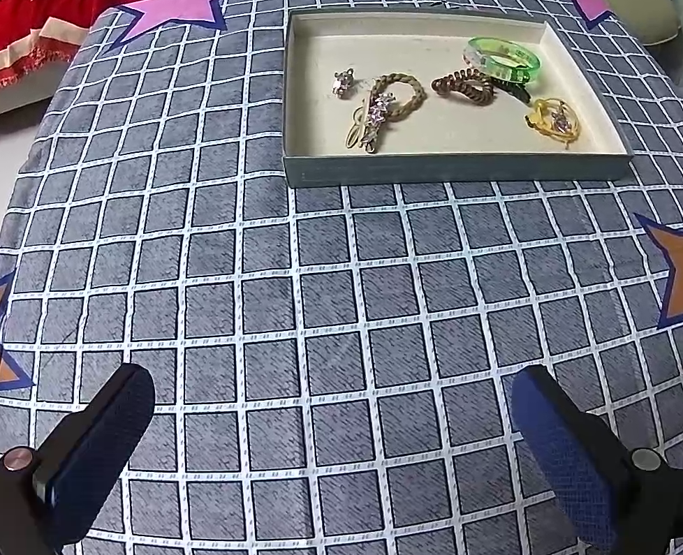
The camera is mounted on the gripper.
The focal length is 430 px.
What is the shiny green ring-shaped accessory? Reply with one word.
Bangle
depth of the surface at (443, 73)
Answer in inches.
That's 14.6 inches.
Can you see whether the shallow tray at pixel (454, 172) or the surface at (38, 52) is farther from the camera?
The surface at (38, 52), it's more distant.
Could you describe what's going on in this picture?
A two-fingered gripper with dark blue pads is held open over a grey cloth patterned with white grid lines and colourful stars. Near the top is a shallow open box with a cream interior, holding a few small accessories such as a green bangle and some hair ties. A bit of red fabric shows in the top left corner.
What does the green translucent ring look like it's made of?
Clear green plastic
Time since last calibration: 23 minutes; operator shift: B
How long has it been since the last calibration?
It has been 23 minutes since the last calibration.
